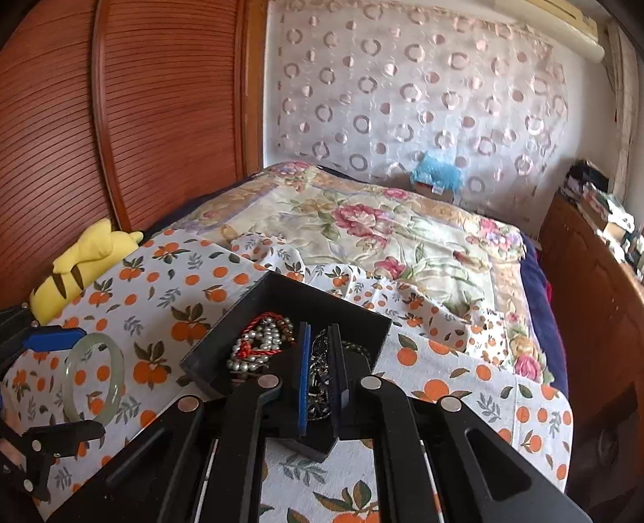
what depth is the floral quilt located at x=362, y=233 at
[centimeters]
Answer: 94.9 cm
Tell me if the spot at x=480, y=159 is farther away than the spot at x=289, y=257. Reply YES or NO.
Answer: YES
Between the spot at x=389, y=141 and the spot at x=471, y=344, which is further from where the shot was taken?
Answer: the spot at x=389, y=141
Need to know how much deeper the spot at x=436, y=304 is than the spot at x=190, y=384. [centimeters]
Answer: 40.5 cm
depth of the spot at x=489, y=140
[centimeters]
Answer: 139.9 cm
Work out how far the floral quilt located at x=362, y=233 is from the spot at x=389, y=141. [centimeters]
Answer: 117.8 cm
